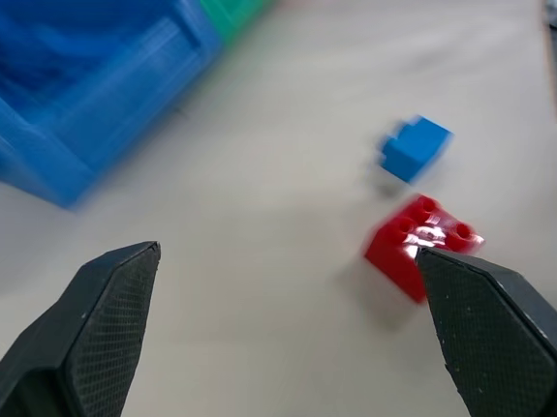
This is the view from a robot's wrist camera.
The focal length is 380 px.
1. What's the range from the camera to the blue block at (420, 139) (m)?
Estimated at 0.190 m.
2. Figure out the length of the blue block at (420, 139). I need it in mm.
Approximately 35 mm.
